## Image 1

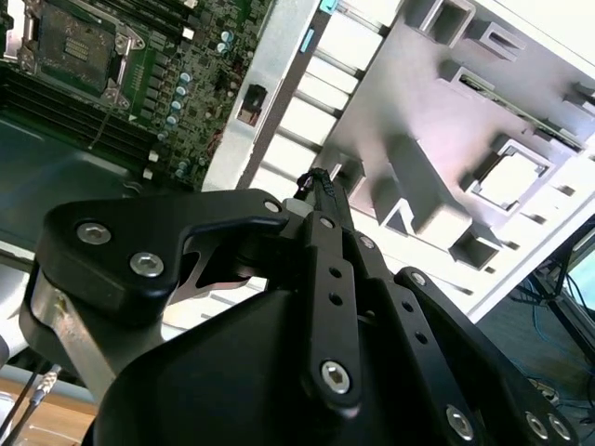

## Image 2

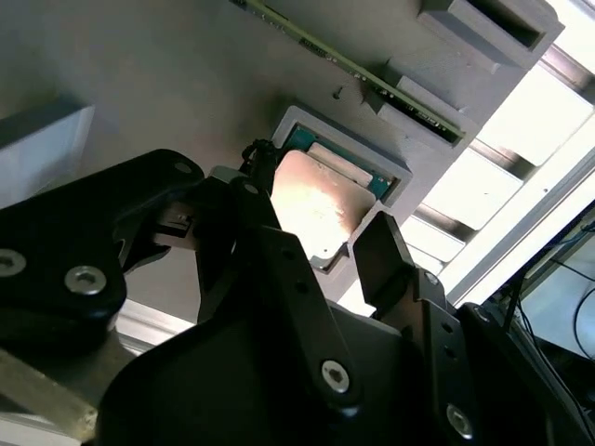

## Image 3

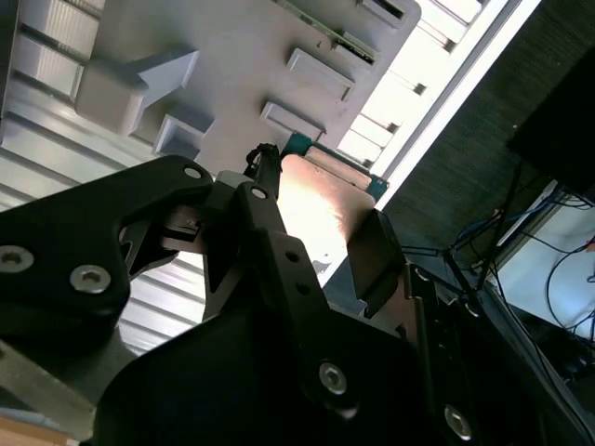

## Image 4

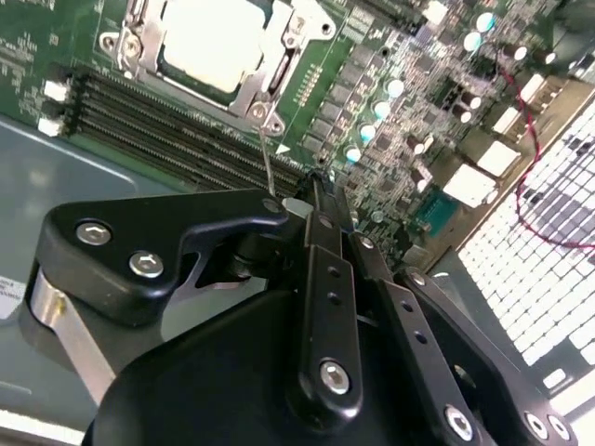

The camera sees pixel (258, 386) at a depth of 7 centimeters.
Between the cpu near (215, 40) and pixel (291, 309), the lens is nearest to pixel (291, 309).
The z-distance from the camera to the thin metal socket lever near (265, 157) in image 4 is 21 centimeters.
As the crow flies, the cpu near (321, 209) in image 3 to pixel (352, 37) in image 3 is 18 centimeters.
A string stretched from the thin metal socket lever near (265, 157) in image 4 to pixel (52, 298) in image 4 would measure 15 centimeters.
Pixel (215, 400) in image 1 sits 6 centimeters from the camera.
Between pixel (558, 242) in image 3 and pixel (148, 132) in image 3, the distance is 135 centimeters.
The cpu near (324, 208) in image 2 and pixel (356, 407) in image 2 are 10 centimeters apart.
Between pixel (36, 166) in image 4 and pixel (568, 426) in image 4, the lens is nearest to pixel (568, 426) in image 4.
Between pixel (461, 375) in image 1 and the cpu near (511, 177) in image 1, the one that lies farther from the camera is the cpu near (511, 177) in image 1.
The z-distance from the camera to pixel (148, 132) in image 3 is 34 centimeters.
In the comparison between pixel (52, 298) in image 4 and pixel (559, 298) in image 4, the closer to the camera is pixel (52, 298) in image 4.
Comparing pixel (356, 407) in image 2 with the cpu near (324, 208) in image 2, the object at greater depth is the cpu near (324, 208) in image 2.
